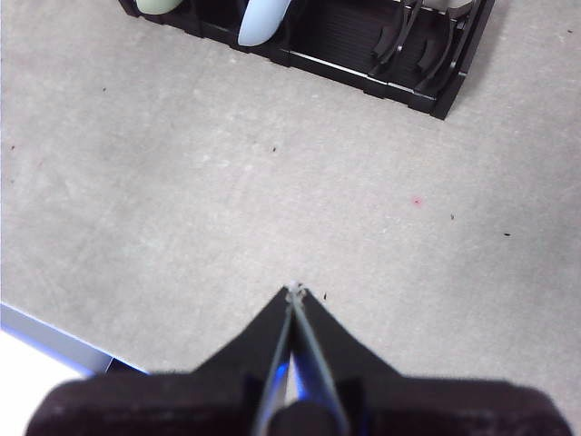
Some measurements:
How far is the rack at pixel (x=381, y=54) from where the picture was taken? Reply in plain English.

Depth: 441 millimetres.

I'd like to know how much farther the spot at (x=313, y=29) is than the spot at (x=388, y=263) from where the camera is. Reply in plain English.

by 66 millimetres

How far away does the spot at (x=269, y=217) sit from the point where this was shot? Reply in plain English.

Maybe 426 millimetres.

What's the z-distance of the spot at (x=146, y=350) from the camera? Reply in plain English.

Approximately 400 millimetres.

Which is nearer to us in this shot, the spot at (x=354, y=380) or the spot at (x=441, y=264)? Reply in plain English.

The nearer one is the spot at (x=354, y=380).

